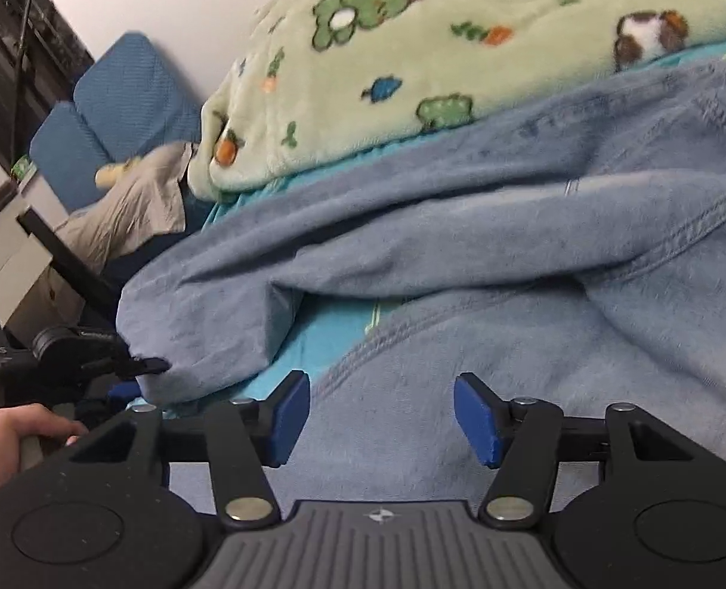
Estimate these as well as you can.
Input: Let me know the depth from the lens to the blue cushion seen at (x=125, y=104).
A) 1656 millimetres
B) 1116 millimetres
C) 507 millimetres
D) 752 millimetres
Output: B) 1116 millimetres
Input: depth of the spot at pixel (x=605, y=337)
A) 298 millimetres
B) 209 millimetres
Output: B) 209 millimetres
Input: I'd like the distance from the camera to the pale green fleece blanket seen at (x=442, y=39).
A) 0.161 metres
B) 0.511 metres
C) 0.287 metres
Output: B) 0.511 metres
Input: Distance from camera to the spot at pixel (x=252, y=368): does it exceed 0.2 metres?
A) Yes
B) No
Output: A) Yes
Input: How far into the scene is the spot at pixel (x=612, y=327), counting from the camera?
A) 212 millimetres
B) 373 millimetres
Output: A) 212 millimetres
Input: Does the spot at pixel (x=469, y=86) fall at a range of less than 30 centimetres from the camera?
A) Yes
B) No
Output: B) No
